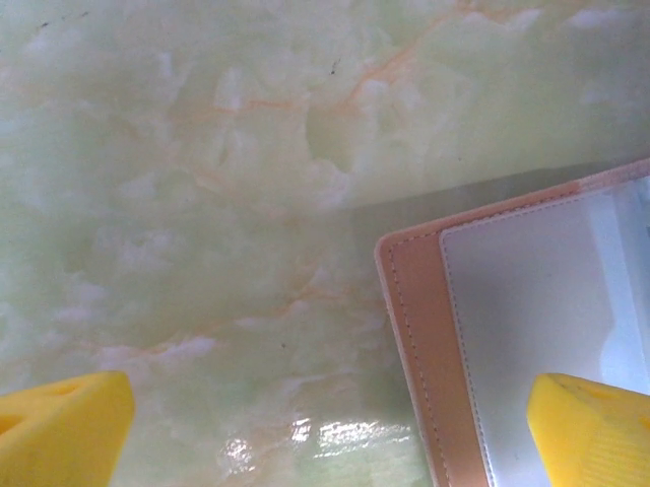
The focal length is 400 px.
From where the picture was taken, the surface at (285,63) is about 11.4 centimeters away.
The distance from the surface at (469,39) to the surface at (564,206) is 5.4 centimeters.
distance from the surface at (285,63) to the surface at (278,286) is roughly 6.4 centimeters
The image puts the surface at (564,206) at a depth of 10.5 centimeters.
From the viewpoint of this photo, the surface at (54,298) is 11.6 centimeters away.
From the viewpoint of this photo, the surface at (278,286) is 11.6 centimeters away.
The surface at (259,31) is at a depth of 11.3 centimeters.
